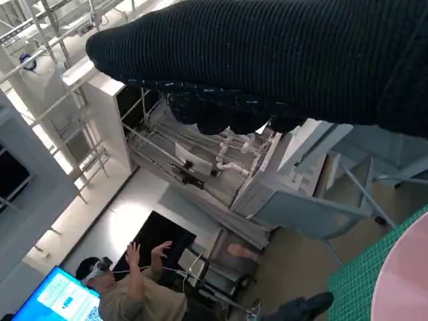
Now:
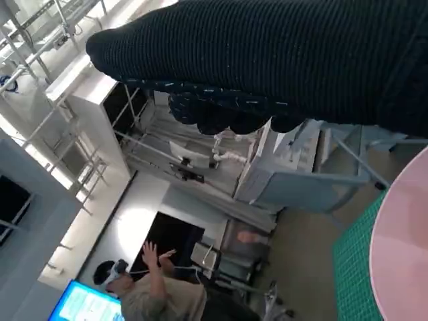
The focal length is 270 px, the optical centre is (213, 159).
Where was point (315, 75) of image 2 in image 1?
on the gripper
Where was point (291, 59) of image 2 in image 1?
on the gripper
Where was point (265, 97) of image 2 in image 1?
on the gripper
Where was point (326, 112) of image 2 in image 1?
on the gripper
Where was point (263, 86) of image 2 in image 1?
on the gripper
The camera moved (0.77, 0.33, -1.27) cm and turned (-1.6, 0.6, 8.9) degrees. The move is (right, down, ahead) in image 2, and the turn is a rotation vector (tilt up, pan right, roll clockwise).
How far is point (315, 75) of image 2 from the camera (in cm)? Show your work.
Same point in image 1: it moves with the camera, so can't triangulate
Depth: about 6.9 cm
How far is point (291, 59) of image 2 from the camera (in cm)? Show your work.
Same point in image 1: it moves with the camera, so can't triangulate
Depth: about 7.0 cm
